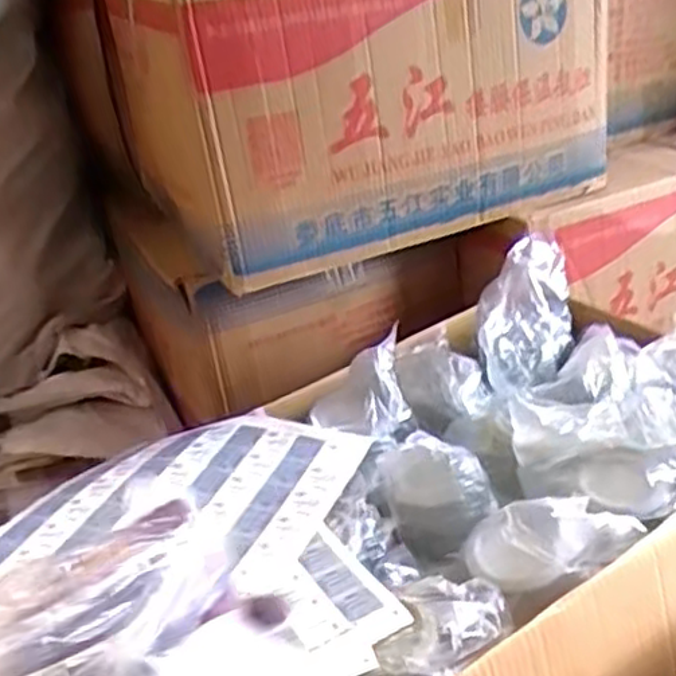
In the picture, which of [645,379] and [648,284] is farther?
[648,284]

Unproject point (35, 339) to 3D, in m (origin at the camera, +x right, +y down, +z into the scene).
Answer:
(-0.489, 0.003, 1.429)

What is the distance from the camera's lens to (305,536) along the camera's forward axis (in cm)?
81.0

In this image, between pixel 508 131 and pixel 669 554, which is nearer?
pixel 669 554

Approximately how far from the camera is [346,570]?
0.764m

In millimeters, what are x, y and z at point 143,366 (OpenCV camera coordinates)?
(-308, 45, 1382)

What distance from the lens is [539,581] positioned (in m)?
0.724

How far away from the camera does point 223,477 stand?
0.893 m

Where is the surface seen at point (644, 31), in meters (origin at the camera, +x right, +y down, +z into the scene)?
(0.490, -0.491, 1.341)

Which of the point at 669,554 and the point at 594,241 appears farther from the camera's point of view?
the point at 594,241

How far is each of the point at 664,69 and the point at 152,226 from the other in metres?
0.888

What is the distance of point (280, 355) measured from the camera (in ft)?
3.987

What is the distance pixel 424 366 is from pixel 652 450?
0.327 metres

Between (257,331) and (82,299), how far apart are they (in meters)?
0.438

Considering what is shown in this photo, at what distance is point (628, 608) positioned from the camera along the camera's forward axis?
0.712 meters

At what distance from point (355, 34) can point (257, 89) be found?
0.131 meters

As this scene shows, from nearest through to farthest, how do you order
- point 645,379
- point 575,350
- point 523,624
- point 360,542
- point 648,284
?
1. point 523,624
2. point 360,542
3. point 645,379
4. point 575,350
5. point 648,284

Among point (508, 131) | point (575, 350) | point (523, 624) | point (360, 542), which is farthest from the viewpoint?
point (508, 131)

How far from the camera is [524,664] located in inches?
26.34

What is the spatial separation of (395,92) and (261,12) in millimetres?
185

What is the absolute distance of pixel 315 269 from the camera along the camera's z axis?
1.076 meters

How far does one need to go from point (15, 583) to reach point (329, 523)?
551mm

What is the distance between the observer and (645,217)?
125.5 cm
